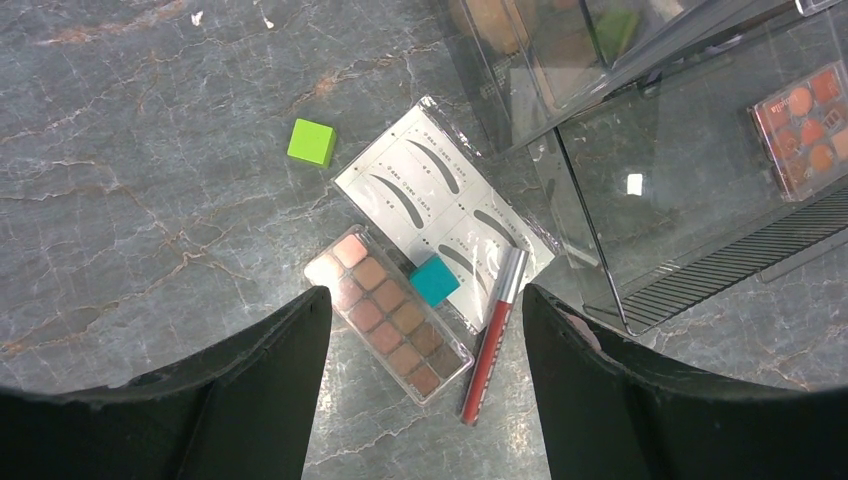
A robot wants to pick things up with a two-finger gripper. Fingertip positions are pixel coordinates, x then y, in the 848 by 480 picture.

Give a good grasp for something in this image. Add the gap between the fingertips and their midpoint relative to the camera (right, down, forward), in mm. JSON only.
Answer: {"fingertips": [[405, 299], [456, 257]], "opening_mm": 47, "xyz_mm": [0, 26, 307]}

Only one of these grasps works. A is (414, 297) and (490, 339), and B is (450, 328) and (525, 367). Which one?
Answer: B

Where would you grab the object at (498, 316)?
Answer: [[469, 328], [513, 341]]

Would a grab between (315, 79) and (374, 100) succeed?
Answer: No

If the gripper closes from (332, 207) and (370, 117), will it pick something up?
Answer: No

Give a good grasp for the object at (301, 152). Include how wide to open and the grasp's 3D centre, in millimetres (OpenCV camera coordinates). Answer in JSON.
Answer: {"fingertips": [[280, 138], [348, 157]], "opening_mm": 47, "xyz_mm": [-80, -64, 297]}

